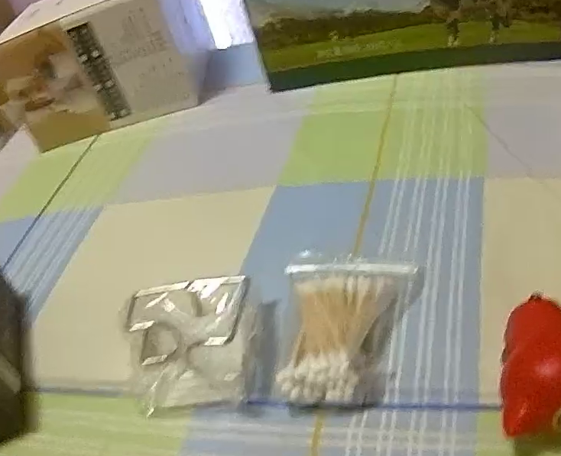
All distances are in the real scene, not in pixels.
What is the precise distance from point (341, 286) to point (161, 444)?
12.5cm

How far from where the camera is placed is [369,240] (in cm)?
34.7

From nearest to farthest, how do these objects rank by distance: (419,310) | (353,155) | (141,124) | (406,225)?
(419,310) < (406,225) < (353,155) < (141,124)

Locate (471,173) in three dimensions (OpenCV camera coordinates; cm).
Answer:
(12.8, -4.1, 37.5)

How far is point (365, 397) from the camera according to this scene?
0.266 m

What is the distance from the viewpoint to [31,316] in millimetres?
378

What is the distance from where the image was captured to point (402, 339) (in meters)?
0.287

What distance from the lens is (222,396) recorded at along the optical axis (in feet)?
0.927

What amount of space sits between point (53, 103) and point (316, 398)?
417 mm

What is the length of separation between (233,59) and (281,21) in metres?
0.145

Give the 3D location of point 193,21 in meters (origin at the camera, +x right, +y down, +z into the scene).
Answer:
(-0.089, -0.223, 0.578)

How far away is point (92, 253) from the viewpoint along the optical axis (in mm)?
413

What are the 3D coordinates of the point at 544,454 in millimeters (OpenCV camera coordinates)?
(118, 95, 219)

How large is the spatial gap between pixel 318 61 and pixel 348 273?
0.812ft

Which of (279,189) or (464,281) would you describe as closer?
(464,281)

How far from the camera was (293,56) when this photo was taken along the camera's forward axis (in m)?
0.498

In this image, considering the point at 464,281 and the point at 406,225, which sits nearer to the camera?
the point at 464,281

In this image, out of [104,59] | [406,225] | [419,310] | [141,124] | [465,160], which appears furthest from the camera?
[141,124]

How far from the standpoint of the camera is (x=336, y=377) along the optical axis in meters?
0.257

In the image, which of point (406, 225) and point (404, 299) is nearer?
point (404, 299)

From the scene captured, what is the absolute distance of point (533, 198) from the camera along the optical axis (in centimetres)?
34.3

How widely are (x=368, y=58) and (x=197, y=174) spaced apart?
184mm

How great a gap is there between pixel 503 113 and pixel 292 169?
171mm
